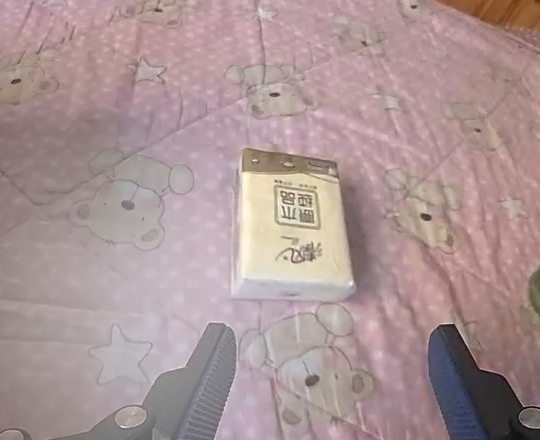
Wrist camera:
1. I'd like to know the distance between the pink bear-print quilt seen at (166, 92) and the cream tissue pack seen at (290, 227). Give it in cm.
It comes to 12.8 cm.
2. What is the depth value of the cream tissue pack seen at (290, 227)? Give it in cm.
It's about 19.9 cm away.
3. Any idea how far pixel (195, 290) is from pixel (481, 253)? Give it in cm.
The distance is about 17.9 cm.
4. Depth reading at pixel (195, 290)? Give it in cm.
It's 19.8 cm away.
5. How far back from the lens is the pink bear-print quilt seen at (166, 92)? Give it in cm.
That's 26.1 cm.
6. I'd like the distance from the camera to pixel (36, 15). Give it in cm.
Its depth is about 27.7 cm.
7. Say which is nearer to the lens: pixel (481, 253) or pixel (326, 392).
Pixel (326, 392) is nearer.
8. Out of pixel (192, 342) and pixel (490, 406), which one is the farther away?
Probably pixel (192, 342).
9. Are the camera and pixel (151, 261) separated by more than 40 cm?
No
